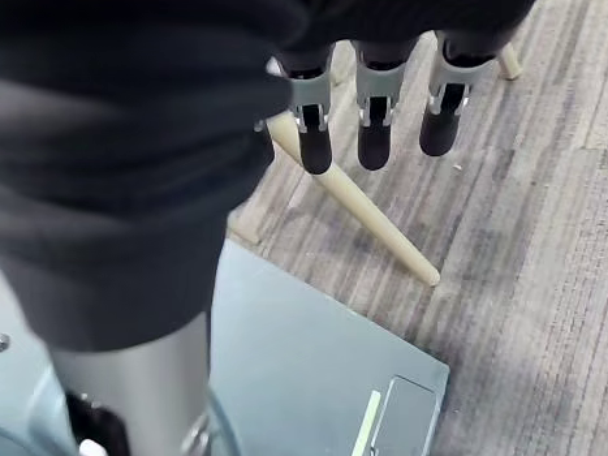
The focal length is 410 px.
- Not the pixel distance, the real one: how far is the spot at pixel (513,155) from the spot at pixel (1,318)? A rough figure will do. Don't use digits.
- Fifty-five centimetres.
- How far would I have to move to get from the spot at pixel (445,188) to the spot at pixel (264,155) in a straight line? A rough figure will do. Don't use digits.
- Fifty-five centimetres.
- How far does the spot at pixel (264,155) lie from the point of view of this shot? A rough figure will do. Don't use digits.
- Seven centimetres.
- From the camera, how far is the spot at pixel (1,318)? A rough figure will do. Don't use digits.
- Seventeen centimetres.
